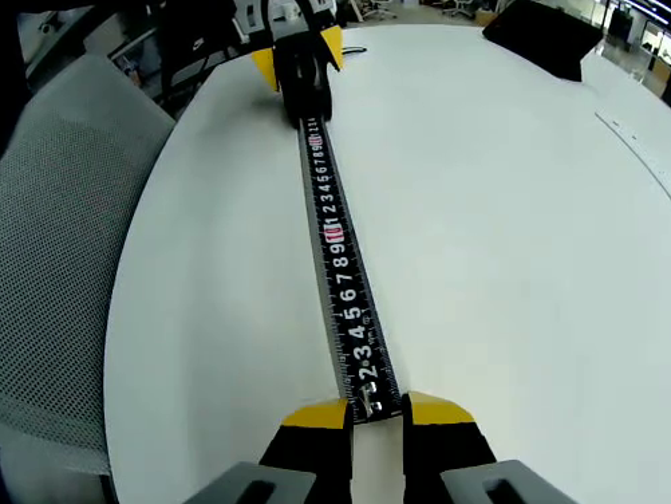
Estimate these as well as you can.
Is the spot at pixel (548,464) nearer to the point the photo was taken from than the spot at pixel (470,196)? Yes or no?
yes
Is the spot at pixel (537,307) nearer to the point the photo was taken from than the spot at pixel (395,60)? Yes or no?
yes
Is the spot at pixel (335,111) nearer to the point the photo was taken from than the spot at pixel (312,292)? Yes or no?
no
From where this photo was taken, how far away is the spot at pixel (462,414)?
around 75mm
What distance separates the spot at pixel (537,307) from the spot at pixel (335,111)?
around 248mm
